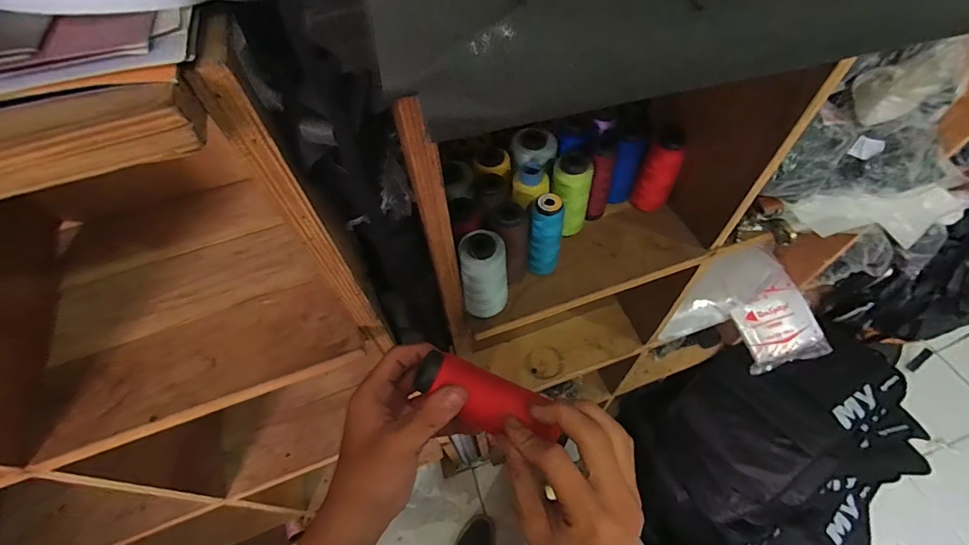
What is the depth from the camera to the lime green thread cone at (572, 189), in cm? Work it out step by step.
Opposite edges: (579, 151), (563, 236)
Physical span across the view ≈ 10.6 cm
Span in pixels = √((579 − 563)² + (236 − 151)²) = 86 px
Focal length ≈ 410 px
Depth = focal length × physical span / span in pixels = 410 × 10.6 / 86 = 50.5 cm
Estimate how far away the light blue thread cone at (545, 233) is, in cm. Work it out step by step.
Opposite edges: (548, 193), (542, 275)
Physical span across the view ≈ 9.4 cm
Span in pixels = √((548 − 542)² + (275 − 193)²) = 82 px
Depth = focal length × physical span / span in pixels = 410 × 9.4 / 82 = 47.0 cm
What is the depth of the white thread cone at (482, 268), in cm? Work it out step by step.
Opposite edges: (478, 229), (490, 317)
Physical span across the view ≈ 9.6 cm
Span in pixels = √((490 − 478)² + (317 − 229)²) = 89 px
Depth = focal length × physical span / span in pixels = 410 × 9.6 / 89 = 44.2 cm
